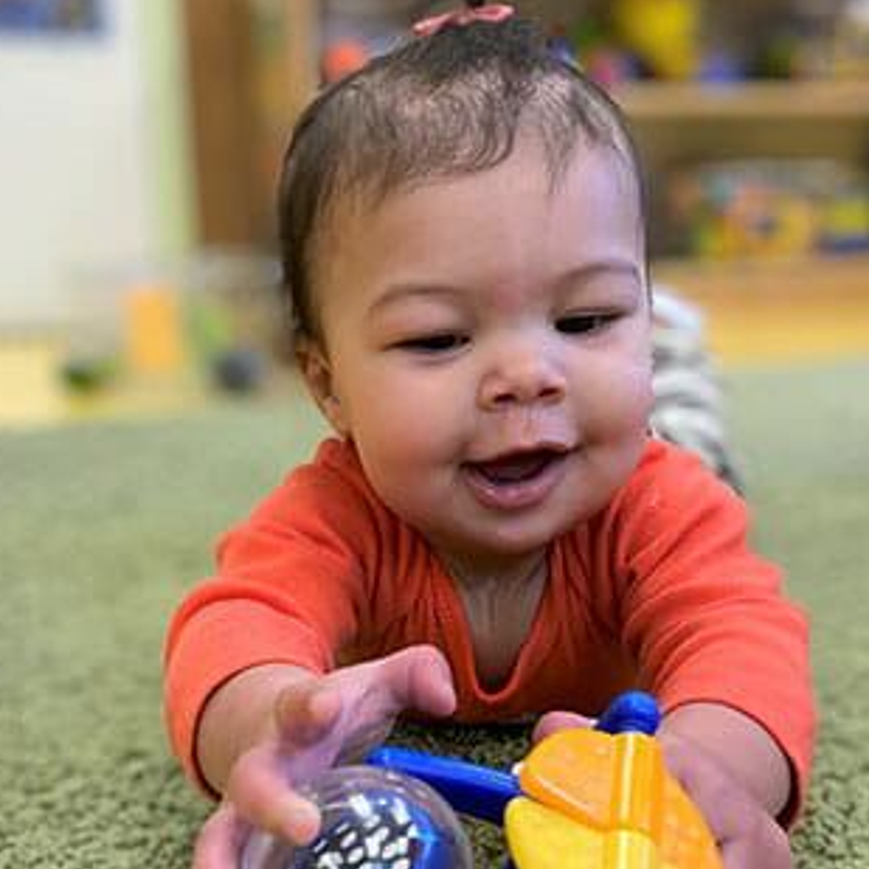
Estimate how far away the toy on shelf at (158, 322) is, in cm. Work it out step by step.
Endpoints: (67, 321), (283, 322)
Physical span ≈ 35.9 cm
Span in the image = √((283 - 67)² + (322 - 321)²) = 216 px
Focal length ≈ 1350 px
Depth = focal length · physical span / span in the image = 1350 · 35.9 / 216 = 224.4 cm
